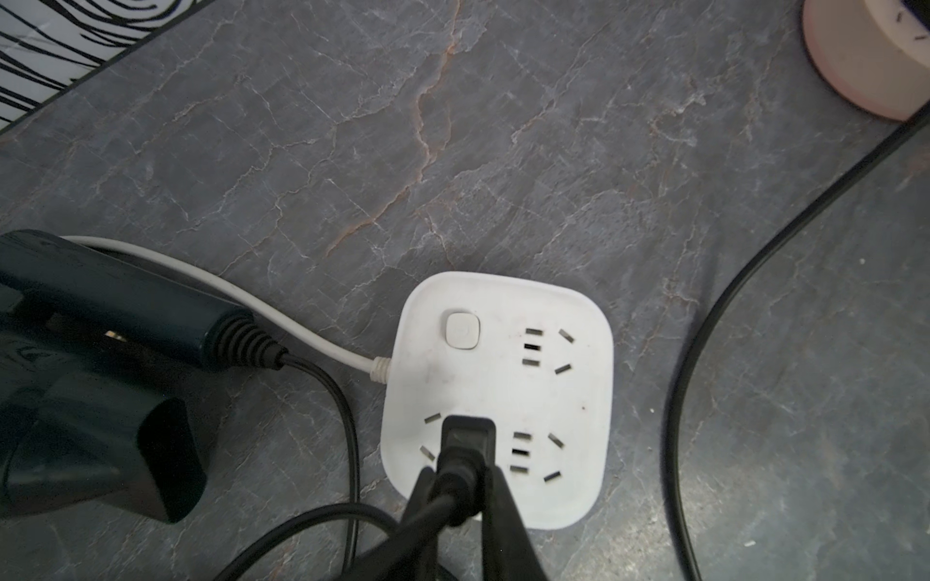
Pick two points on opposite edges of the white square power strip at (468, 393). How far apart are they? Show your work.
Real span ≈ 9.8 cm
Edges: (386, 379), (610, 418)
Span in pixels = √((610 - 386)² + (418 - 379)²) = 227 px
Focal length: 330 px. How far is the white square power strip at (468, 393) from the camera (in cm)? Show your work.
Depth = focal length × real span / span in pixels = 330 × 9.8 / 227 = 14.2 cm
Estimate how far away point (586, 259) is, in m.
0.179
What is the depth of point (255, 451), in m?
0.171
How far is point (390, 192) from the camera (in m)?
0.187
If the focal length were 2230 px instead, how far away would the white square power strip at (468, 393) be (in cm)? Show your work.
Depth = focal length × real span / span in pixels = 2230 × 9.8 / 227 = 96.3 cm
